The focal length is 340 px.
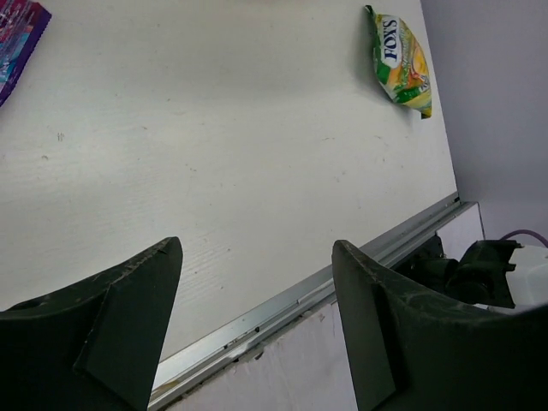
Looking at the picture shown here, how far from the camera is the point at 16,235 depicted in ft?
0.771

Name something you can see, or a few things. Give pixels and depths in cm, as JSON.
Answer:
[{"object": "metal rail", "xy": [318, 285], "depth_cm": 42.0}, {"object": "green-yellow packet", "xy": [401, 62], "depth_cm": 48.4}]

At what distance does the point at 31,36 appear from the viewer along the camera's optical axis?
9.18 inches

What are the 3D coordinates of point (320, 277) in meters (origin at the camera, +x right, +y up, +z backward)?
(0.066, -0.086, -0.420)

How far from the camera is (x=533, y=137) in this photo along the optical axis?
600 mm

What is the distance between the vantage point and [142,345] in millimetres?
106

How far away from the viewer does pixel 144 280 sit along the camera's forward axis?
0.351 ft

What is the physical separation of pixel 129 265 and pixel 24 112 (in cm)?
20.8

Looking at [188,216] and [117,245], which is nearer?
[117,245]

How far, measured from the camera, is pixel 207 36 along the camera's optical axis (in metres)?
0.338

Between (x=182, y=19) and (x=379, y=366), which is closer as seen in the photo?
(x=379, y=366)

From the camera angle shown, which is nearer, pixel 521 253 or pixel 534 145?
pixel 521 253

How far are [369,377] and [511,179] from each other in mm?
714

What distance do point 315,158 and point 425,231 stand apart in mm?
290

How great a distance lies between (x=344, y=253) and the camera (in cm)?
12.6

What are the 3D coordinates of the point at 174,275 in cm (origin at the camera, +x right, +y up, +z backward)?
(-3.9, -2.8, -14.0)

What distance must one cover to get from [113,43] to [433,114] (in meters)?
0.557

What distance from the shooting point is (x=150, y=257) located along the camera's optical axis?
0.115 meters
